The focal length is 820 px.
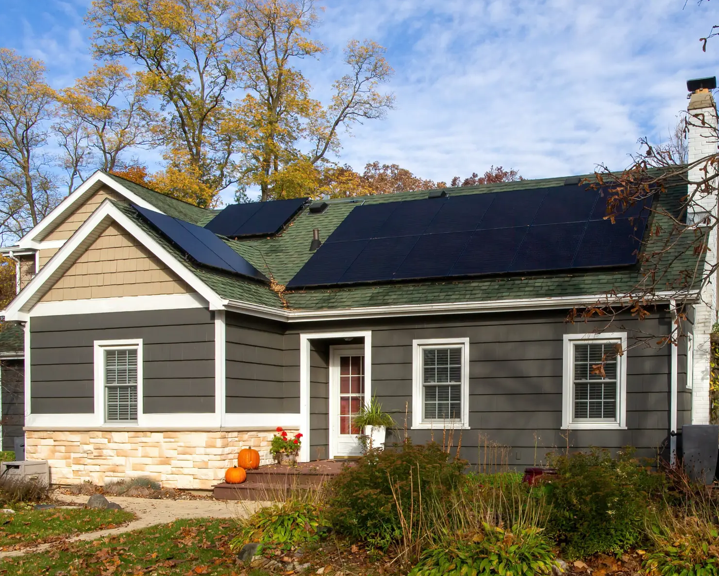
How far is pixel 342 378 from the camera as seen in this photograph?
50.2 ft

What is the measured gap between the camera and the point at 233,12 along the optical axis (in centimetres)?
2963

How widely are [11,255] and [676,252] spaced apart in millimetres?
14300

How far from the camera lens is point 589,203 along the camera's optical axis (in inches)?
579

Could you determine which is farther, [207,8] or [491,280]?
[207,8]

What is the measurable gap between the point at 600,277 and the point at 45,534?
340 inches

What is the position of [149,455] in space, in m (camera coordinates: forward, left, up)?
(13.59, 3.47, -2.76)

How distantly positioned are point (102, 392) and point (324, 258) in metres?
4.70

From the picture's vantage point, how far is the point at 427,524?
775 centimetres

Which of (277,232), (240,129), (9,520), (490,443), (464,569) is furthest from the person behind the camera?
(240,129)

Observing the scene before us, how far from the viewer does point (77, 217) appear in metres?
17.2

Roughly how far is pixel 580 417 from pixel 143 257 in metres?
7.64

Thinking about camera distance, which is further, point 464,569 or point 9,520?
point 9,520

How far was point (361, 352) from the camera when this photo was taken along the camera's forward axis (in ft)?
49.1

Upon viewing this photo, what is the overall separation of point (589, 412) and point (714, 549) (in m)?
5.65

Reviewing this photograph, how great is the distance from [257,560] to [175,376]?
19.2 feet

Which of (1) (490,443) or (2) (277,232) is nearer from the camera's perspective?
(1) (490,443)

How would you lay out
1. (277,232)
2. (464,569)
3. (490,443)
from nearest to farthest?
1. (464,569)
2. (490,443)
3. (277,232)

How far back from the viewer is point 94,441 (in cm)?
1403

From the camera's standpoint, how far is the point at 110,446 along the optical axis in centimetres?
1390

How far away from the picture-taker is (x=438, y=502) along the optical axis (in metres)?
7.85

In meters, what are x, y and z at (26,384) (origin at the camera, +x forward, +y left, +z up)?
(14.80, 5.95, -1.73)

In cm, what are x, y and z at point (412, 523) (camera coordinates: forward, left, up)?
(783, -51, -226)
